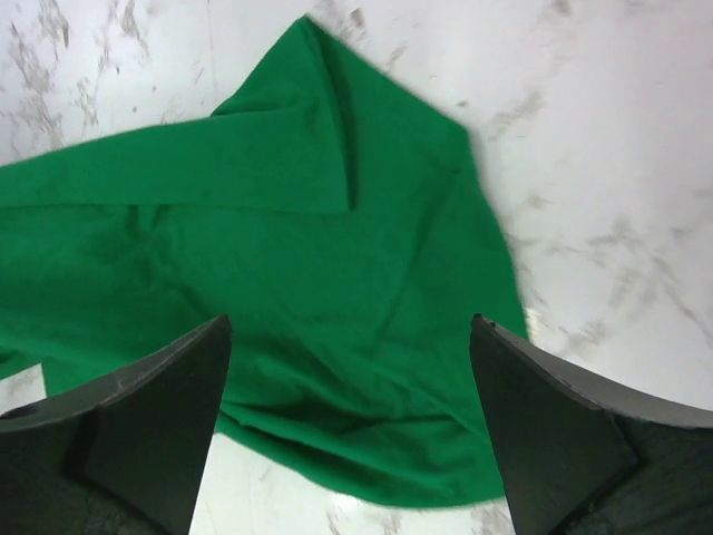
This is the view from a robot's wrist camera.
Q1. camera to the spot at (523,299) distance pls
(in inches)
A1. 10.3in.

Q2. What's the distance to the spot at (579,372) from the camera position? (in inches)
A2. I'd estimate 3.7in.

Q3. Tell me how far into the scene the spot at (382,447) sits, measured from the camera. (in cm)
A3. Roughly 27.2cm from the viewpoint.

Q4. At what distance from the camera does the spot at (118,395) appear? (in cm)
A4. It's about 8.4cm away.

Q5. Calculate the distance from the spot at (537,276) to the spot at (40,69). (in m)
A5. Straight line: 0.425m.

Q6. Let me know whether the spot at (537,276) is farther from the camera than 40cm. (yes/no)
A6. No.

